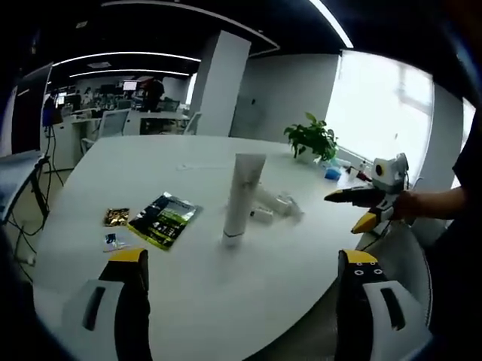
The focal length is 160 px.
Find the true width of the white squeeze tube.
39 mm
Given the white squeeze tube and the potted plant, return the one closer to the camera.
the white squeeze tube
